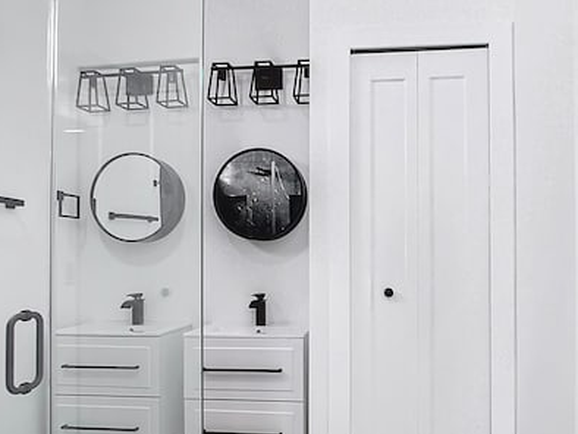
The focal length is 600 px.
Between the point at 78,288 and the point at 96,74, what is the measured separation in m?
0.59

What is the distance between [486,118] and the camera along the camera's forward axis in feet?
7.69

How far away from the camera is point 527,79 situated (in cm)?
211

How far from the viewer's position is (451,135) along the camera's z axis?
2373 millimetres

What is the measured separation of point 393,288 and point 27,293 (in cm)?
131

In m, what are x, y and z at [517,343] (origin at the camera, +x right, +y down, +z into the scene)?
(0.87, 0.48, 2.22)

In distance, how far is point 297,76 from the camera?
10.6 ft

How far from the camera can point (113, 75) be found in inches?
68.3

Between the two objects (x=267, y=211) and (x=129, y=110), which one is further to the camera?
(x=267, y=211)

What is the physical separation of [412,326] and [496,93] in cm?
97

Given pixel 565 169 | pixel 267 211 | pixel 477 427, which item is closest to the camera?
pixel 565 169

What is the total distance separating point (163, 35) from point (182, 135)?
28 cm

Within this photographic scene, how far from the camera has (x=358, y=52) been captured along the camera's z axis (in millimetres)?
2467

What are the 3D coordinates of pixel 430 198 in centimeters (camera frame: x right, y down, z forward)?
(56, -7, 237)

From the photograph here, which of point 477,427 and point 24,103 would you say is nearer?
point 24,103

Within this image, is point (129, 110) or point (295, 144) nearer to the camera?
point (129, 110)

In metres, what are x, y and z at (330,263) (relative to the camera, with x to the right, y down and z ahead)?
(0.17, 0.18, 2.39)

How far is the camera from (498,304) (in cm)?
226

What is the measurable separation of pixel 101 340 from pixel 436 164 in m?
1.41

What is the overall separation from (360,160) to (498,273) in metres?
0.70

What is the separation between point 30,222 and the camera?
1.74m

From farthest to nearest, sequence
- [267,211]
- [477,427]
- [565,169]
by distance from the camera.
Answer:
[267,211] > [477,427] > [565,169]

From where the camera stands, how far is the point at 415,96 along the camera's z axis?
240cm
